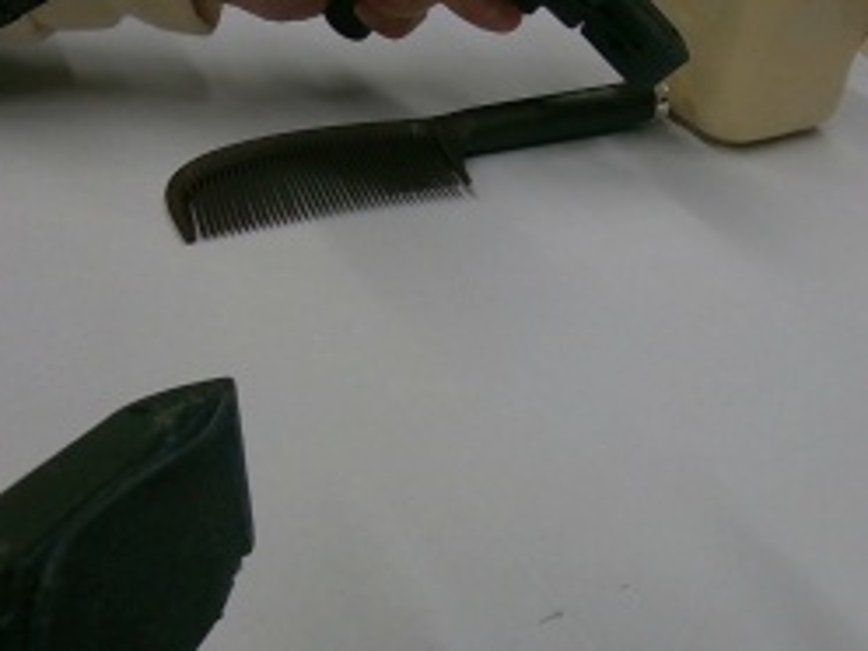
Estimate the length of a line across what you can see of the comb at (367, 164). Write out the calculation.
Actual size ≈ 21.4 cm
Edge pixels: (166, 200), (662, 113)
Apparent size = √((662 − 166)² + (200 − 113)²) = 504 px
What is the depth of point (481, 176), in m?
0.307
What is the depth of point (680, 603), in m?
0.176
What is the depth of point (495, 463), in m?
0.201
